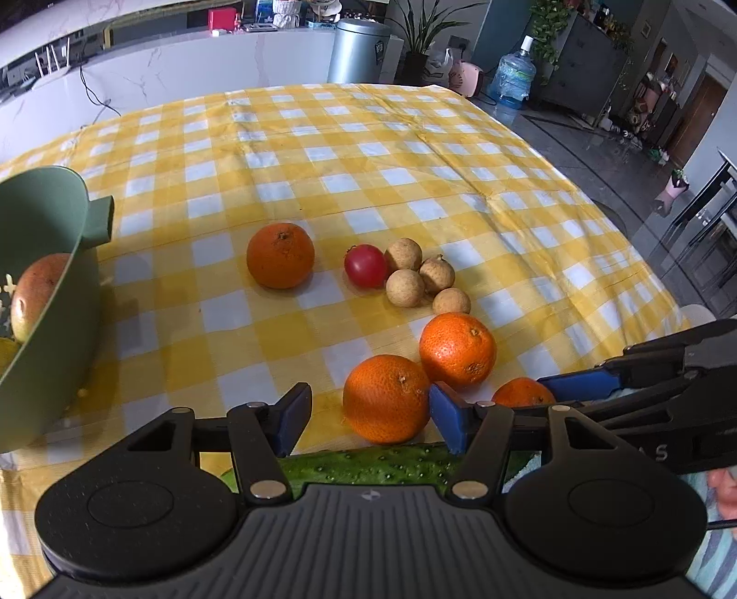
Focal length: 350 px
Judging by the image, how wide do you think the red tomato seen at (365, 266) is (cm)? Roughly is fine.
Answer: 3 cm
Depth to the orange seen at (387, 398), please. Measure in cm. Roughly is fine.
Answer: 15 cm
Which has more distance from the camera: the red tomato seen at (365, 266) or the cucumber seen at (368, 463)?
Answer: the red tomato
